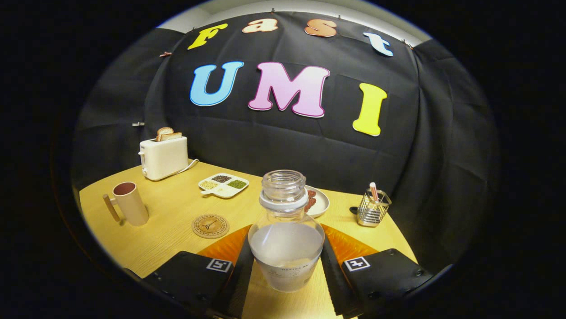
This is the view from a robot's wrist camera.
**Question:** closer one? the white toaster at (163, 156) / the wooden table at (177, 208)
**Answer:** wooden table

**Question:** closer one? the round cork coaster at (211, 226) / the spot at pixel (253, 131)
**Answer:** round cork coaster at (211, 226)

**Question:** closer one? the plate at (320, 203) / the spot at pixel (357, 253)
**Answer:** spot at pixel (357, 253)

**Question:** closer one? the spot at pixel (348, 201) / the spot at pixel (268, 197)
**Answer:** spot at pixel (268, 197)

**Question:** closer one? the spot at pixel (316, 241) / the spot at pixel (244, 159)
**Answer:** spot at pixel (316, 241)

